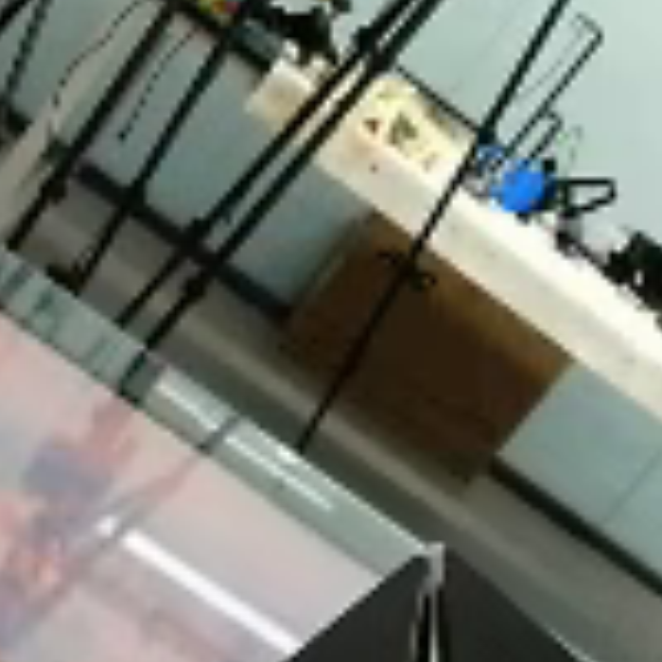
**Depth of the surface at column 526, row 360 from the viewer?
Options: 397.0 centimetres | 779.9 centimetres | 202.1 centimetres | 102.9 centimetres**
397.0 centimetres

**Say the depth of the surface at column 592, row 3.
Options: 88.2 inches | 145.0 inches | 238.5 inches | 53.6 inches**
145.0 inches

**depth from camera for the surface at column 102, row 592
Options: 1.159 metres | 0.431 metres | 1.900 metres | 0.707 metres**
0.707 metres

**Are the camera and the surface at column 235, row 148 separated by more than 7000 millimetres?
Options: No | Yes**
No

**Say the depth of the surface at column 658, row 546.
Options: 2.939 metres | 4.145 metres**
4.145 metres

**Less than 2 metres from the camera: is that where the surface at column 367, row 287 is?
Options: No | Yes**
No

